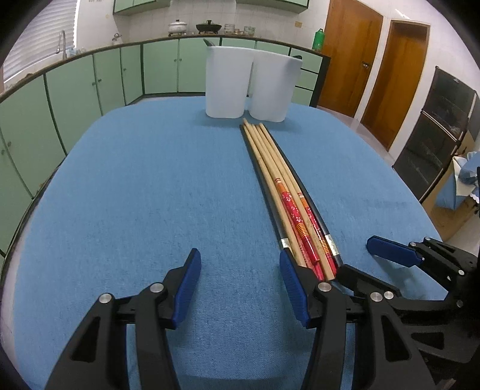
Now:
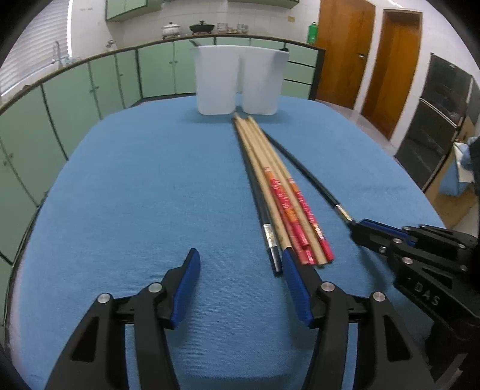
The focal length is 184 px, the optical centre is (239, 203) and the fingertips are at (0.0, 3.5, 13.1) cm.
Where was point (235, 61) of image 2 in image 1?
[248, 65]
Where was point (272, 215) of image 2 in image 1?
[285, 228]
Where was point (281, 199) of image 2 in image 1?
[293, 212]
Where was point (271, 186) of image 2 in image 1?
[283, 198]
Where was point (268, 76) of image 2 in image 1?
[280, 83]
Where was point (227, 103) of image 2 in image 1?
[237, 107]
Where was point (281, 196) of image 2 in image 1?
[293, 209]
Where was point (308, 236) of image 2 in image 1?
[318, 252]
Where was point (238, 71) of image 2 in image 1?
[249, 75]
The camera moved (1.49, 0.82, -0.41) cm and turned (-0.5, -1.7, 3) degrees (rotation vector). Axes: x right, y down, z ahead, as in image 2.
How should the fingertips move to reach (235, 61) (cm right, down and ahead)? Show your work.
Same point in image 1: (248, 65)
Lens distortion: too large to triangulate
Estimated depth ~ 21.1 cm
Right of the camera ~ -0.6 cm
Down from the camera ~ -20.8 cm
From the fingertips = (right, down, depth) - fingertips = (-0.6, -20.8, 21.1) - (0.0, 3.5, 13.1) = (-0.6, -24.3, 8.0) cm
Between the fingers? no
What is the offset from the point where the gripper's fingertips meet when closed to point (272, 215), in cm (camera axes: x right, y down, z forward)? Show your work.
Same point in image 1: (285, 228)
Lens distortion: small
With the camera's turn undone = (285, 228) rotated by (0.5, 1.7, -3) degrees = (292, 224)
Parallax in x = 292 - 272 = 20 px
Pixels from centre = 292 - 239 = 53 px
Depth = (focal length * move right - pixels from centre * move ahead) / parallax = (184 * 1.49 - 53 * (-0.41)) / 20 = (274.16 - (-21.73)) / 20 = 295.89 / 20 = 14.8 cm
Right of the camera = (x - centre x) * depth / focal length = (272 - 239) * 14.8 / 184 = 2.7 cm
Down from the camera = (y - centre y) * depth / focal length = (215 - 203) * 14.8 / 184 = 1.0 cm
From the fingertips = (right, down, depth) - fingertips = (2.7, 1.0, 14.8) - (0.0, 3.5, 13.1) = (2.7, -2.5, 1.7) cm
Between the fingers? no
